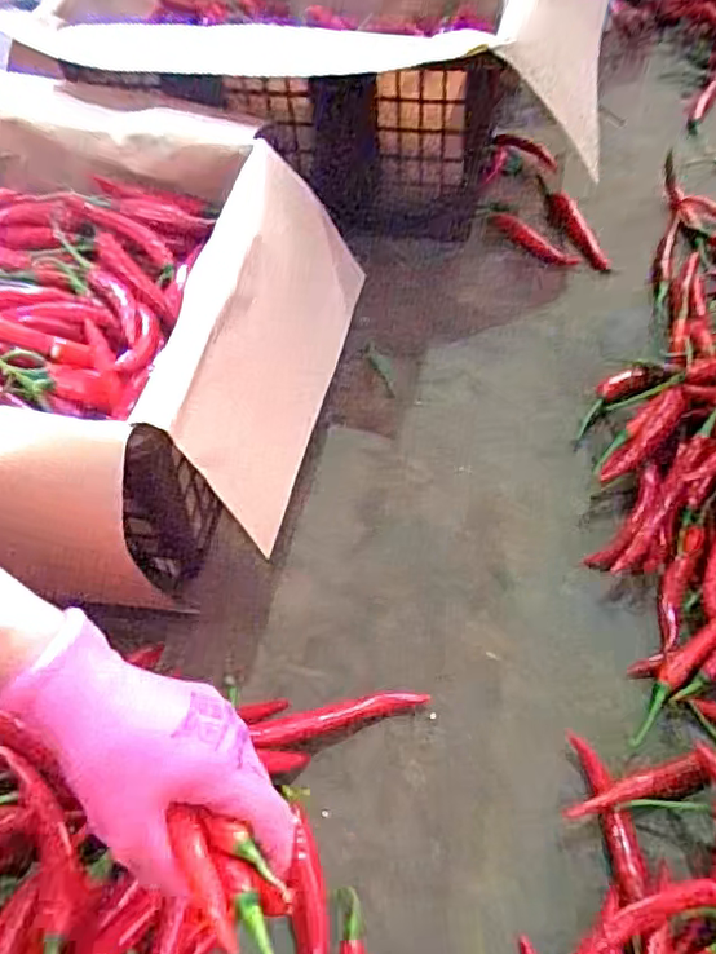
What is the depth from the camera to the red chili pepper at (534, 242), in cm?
82.4
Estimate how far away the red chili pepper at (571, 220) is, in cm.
81.9
